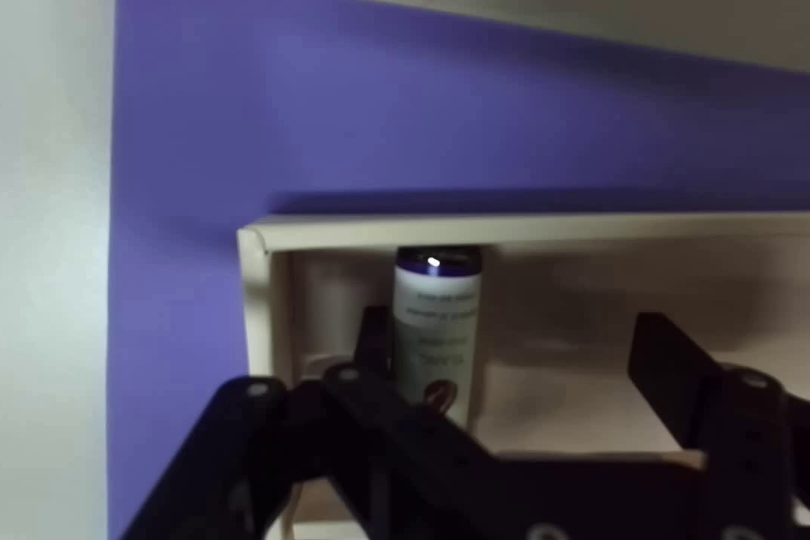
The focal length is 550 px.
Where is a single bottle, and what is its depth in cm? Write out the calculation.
Location: (437, 322)
Opposite edges: (394, 330), (476, 337)
Size in the image = √((476 − 394)² + (337 − 330)²) = 82 px
Real size ≈ 2.2 cm
Distance from the camera = focal length × real size ÷ size in the image = 550 × 2.2 ÷ 82 = 14.8 cm
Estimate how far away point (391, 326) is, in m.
0.148
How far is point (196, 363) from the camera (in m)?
0.175
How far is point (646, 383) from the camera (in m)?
0.157
